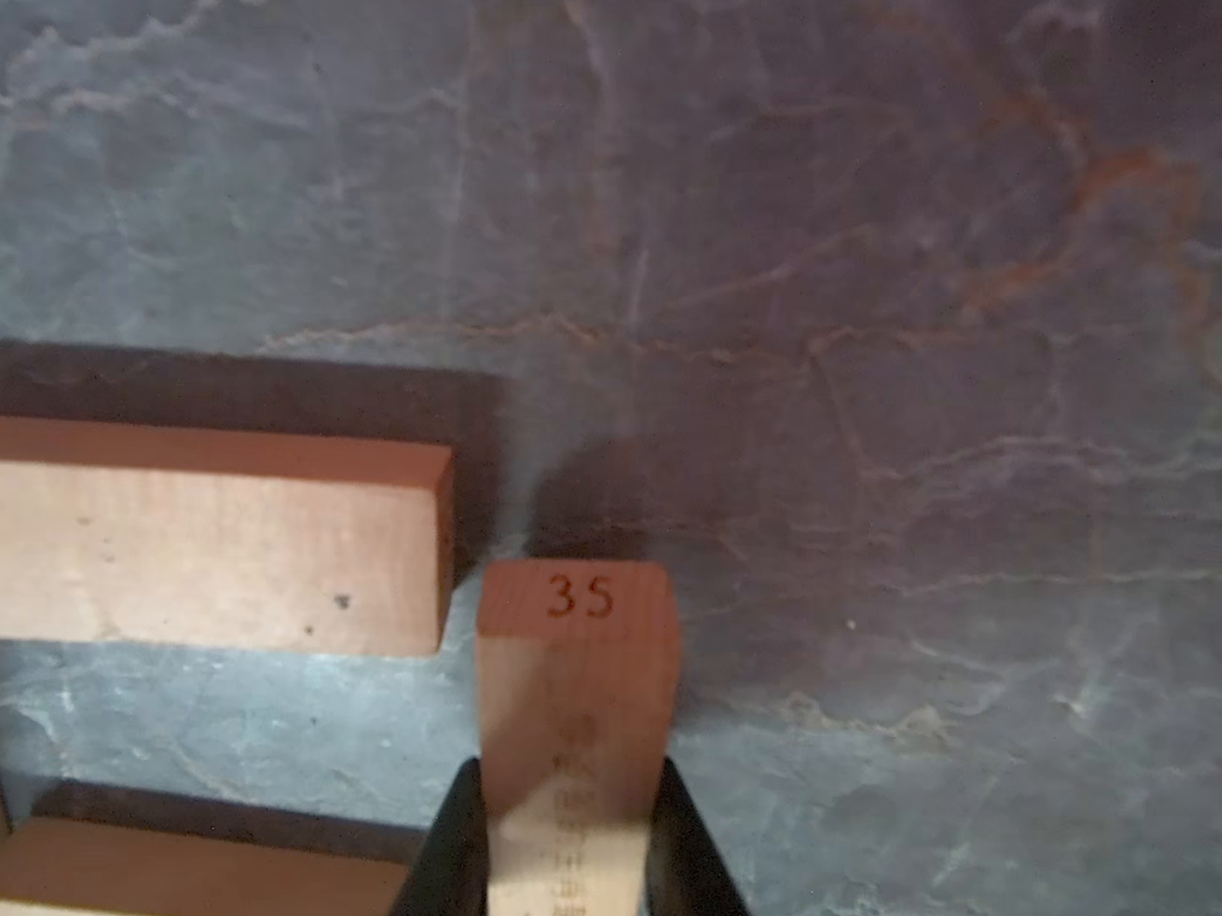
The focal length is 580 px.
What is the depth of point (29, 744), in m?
0.103
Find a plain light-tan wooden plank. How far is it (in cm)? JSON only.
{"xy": [101, 911], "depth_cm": 9.8}
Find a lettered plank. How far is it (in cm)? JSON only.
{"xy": [575, 621], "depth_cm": 7.4}
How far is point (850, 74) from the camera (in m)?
0.069
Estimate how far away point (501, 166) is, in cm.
7.1
